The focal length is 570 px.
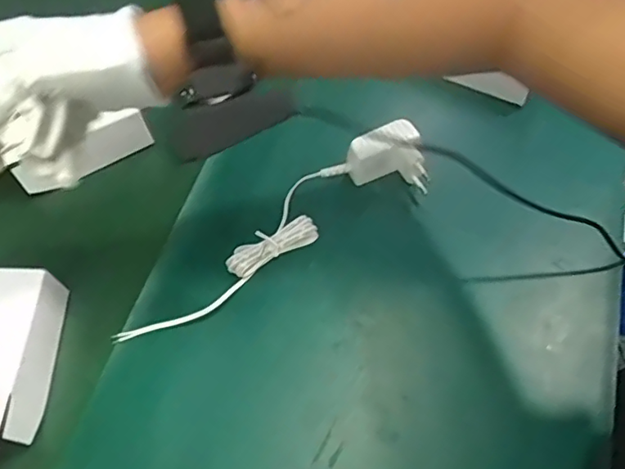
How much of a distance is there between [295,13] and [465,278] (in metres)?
0.25

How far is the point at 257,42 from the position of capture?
12.17 inches

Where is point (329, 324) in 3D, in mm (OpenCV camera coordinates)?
(12, 67, 424)

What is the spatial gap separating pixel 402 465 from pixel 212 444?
5.06 inches

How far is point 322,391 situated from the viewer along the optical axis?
15.76 inches

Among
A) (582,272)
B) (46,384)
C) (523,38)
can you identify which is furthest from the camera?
(582,272)

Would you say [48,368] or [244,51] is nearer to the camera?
[244,51]

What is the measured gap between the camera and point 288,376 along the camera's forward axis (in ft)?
1.34

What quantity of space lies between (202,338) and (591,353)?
28.4 centimetres

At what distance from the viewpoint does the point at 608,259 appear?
45.0cm

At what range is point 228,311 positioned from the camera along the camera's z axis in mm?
427

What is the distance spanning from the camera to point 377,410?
0.40 metres

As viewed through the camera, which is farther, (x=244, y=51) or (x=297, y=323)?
(x=297, y=323)

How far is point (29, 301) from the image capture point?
39.3cm

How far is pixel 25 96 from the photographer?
0.940 feet

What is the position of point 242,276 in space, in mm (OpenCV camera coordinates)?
(-54, 32, 437)

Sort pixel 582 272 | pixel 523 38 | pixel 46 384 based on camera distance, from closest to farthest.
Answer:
pixel 523 38, pixel 46 384, pixel 582 272

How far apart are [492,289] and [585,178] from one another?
180 millimetres

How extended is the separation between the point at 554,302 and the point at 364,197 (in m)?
0.17

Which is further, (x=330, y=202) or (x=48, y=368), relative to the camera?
(x=330, y=202)

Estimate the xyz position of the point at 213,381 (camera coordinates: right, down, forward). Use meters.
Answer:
(-0.071, 0.106, 0.406)

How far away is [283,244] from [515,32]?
0.733ft

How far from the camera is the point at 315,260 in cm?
44.9
